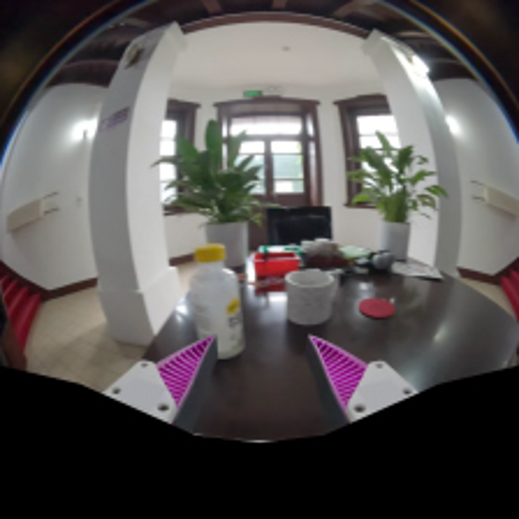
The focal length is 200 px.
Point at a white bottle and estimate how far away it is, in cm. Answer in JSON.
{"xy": [218, 304], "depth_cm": 25.4}
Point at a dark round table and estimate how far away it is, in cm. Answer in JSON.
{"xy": [279, 371], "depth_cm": 24.9}
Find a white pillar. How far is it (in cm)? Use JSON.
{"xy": [140, 186], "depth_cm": 114.4}
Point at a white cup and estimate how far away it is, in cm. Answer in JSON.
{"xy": [309, 295], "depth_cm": 34.3}
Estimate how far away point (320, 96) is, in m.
2.778
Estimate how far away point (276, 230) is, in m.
1.211
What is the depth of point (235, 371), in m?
0.251
